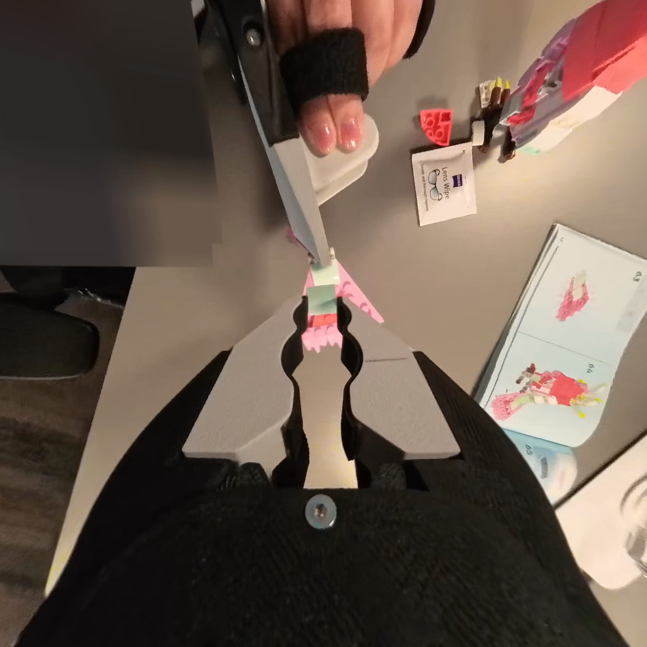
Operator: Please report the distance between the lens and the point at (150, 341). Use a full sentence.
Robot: In camera coordinates, the point at (150, 341) has a depth of 9.3 in.
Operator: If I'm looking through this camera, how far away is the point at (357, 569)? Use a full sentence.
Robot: Relative to the camera, the point at (357, 569) sits at a depth of 1.7 in.
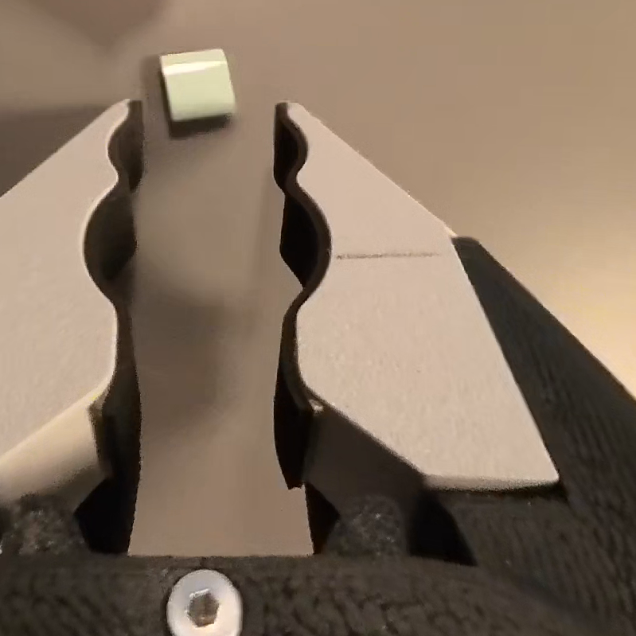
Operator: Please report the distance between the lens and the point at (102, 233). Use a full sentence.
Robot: In camera coordinates, the point at (102, 233) has a depth of 3.8 in.
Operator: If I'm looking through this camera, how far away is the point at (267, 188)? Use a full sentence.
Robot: Relative to the camera, the point at (267, 188) sits at a depth of 6.2 in.
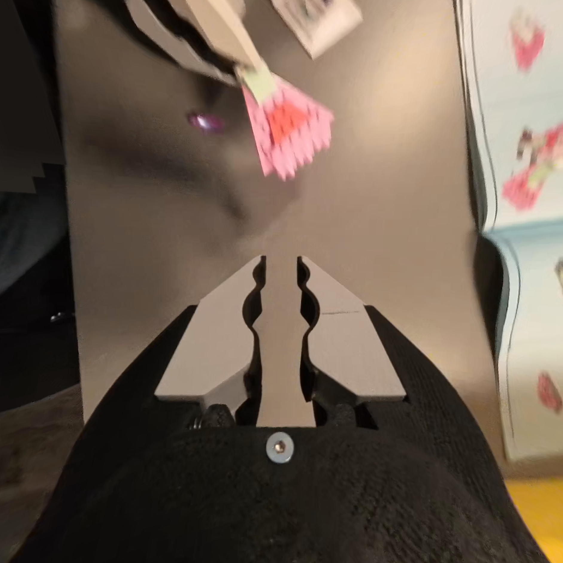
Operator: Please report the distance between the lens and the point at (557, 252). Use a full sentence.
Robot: In camera coordinates, the point at (557, 252) has a depth of 6.8 in.
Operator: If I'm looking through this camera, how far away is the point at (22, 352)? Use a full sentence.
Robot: Relative to the camera, the point at (22, 352) sits at a depth of 10.7 in.
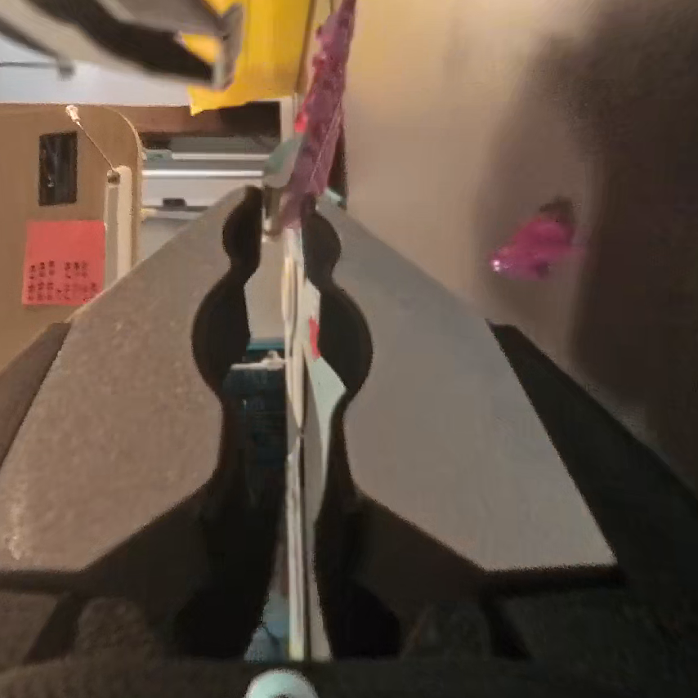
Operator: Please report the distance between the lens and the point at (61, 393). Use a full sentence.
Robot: In camera coordinates, the point at (61, 393) has a depth of 3.2 in.
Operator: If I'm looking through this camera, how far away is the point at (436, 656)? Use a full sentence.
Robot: Relative to the camera, the point at (436, 656) sits at a depth of 2.4 in.
